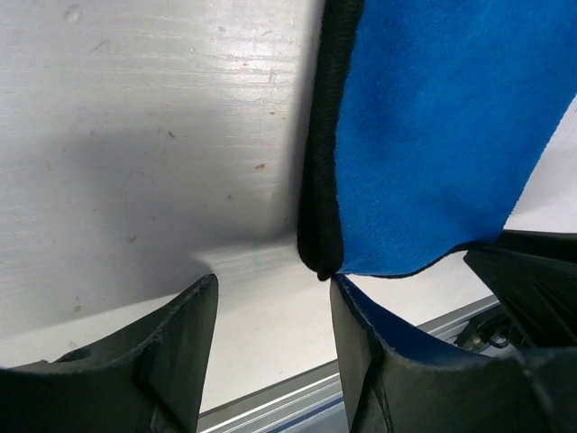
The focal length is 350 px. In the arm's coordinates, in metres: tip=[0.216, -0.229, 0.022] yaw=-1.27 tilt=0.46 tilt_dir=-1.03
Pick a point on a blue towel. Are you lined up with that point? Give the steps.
Blue towel: at (433, 136)
Where the gripper would land: (257, 260)
Offset right in the image ≈ 0.077 m
Offset up in the image ≈ 0.047 m
Image right, in the arm's axes = (cos(yaw), sin(yaw)) = (cos(-1.27), sin(-1.27)) = (0.296, -0.955)
Image up, in the arm's axes = (-sin(yaw), cos(yaw)) = (0.955, 0.296)
Move = offset right × image right + offset up × image up = 0.077 × (0.296, -0.955) + 0.047 × (0.955, 0.296) = (0.068, -0.060) m
Target = tip + move = (0.216, -0.229) + (0.068, -0.060) = (0.284, -0.289) m
Length of the move = √(0.068² + (-0.060)²) = 0.091 m
Lined up (within 0.02 m)? 0.091 ≥ 0.02, so no
